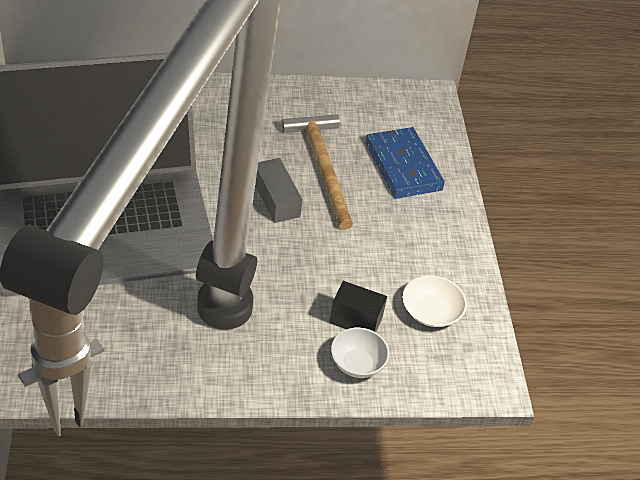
Measured from the camera, the hammer at pixel x=323, y=159 sits behind the box at pixel x=357, y=307 by 0.9 ft.
The bowl at pixel x=360, y=352 sits 5.5 ft from the camera.
Measured in 3D, the distance from the box at pixel x=357, y=307 to the block at pixel x=278, y=190 is 1.0 ft.
The Euclidean distance from the hammer at pixel x=323, y=159 to the bowl at pixel x=360, y=352 measures 1.4 ft.
The distance between the lens and the block at pixel x=278, y=190 is 6.1 ft.
